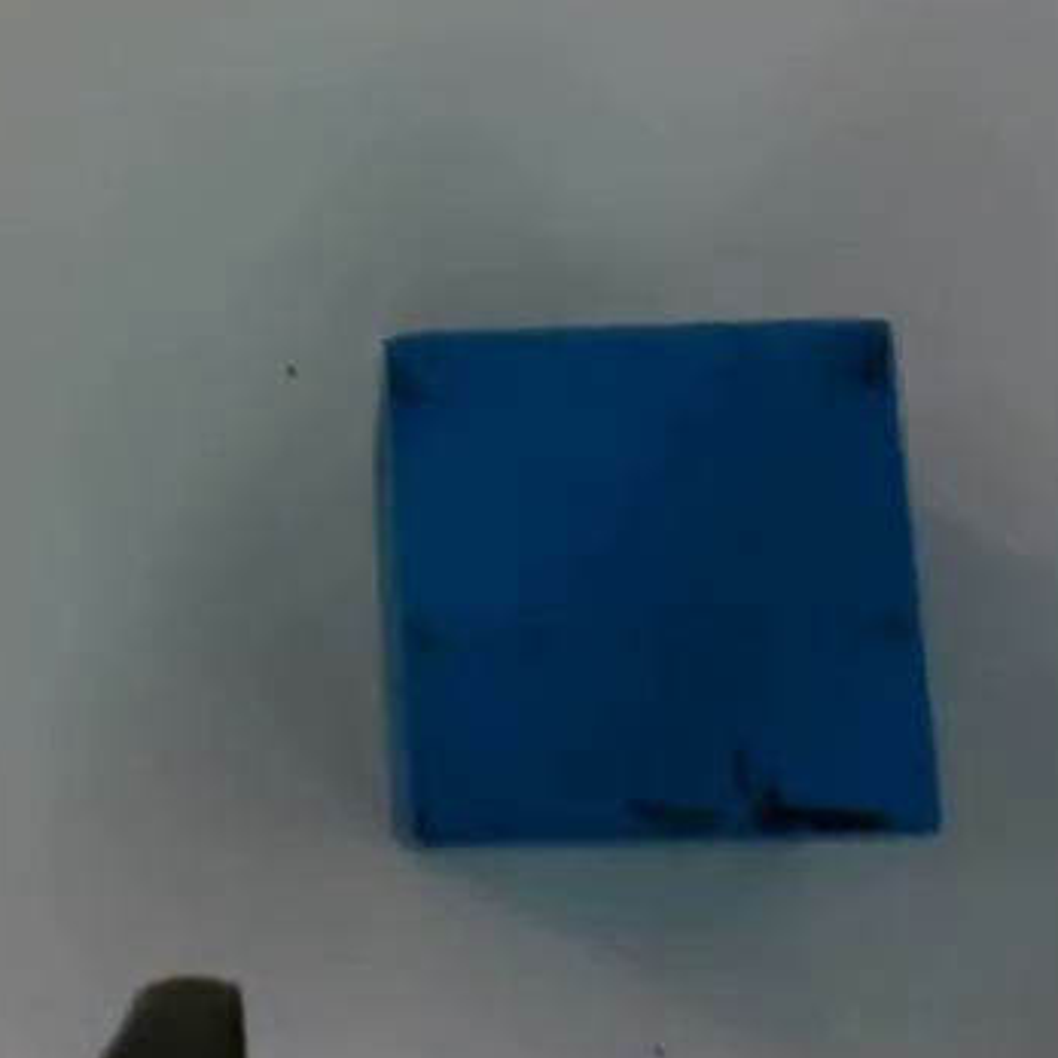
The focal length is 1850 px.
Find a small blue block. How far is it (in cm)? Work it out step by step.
Pixel: (644, 525)
Opposite edges: (384, 591), (914, 576)
Apparent size = sqrt((914 - 384)^2 + (591 - 576)^2) = 530 px
Actual size ≈ 5.0 cm
Distance from the camera = focal length * actual size / apparent size = 1850 * 5.0 / 530 = 17.5 cm
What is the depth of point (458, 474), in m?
0.179
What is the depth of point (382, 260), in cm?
23.6
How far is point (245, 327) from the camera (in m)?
0.234
